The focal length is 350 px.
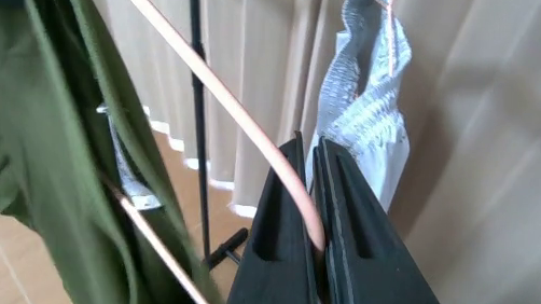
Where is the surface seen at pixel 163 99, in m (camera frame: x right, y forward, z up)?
(-0.401, 1.334, 0.195)

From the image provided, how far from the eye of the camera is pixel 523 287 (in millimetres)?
774

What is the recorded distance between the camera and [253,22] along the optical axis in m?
0.82

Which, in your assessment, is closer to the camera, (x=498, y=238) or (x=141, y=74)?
(x=498, y=238)

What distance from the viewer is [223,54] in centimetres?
101.0

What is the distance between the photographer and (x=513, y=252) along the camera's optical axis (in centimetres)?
73.8

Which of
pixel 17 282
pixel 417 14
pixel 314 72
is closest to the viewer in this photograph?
pixel 417 14

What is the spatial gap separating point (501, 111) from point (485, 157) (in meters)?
0.10

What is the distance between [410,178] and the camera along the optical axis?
0.81 metres

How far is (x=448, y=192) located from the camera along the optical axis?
0.76 meters

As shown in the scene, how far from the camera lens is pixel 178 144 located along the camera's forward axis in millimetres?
1465

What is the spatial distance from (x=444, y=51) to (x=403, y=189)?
35.0 centimetres

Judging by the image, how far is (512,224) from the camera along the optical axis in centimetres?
70.3

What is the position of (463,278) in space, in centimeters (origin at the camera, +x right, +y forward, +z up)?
(50.7, 87.5, -33.1)

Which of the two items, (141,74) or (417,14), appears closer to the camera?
(417,14)

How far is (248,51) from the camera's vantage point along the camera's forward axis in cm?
87.7

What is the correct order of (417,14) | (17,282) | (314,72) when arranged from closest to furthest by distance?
(417,14) < (314,72) < (17,282)

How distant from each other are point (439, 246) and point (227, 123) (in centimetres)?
74.5

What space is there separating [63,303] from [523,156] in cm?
132.0

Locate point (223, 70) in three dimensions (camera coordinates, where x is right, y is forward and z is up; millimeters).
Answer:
(-138, 1052, 241)

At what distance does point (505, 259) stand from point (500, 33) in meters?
0.51

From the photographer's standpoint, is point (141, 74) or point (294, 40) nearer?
point (294, 40)

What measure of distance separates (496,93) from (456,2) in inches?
6.71
